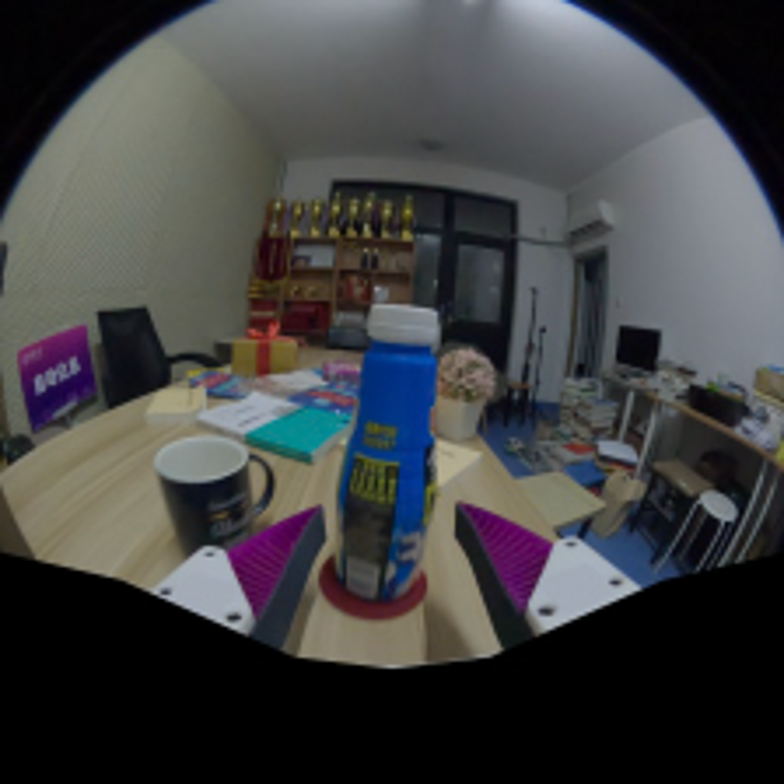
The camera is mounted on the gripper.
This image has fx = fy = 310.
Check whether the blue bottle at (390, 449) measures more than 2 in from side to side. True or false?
False.
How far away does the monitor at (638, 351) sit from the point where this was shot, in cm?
Maybe 197.8 cm.
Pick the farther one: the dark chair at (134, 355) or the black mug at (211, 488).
the dark chair
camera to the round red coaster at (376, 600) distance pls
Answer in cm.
I'd estimate 14.8 cm.
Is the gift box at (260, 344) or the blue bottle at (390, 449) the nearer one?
The blue bottle, I think.
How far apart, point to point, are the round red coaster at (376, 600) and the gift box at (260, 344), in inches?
They're about 31.8 in apart.
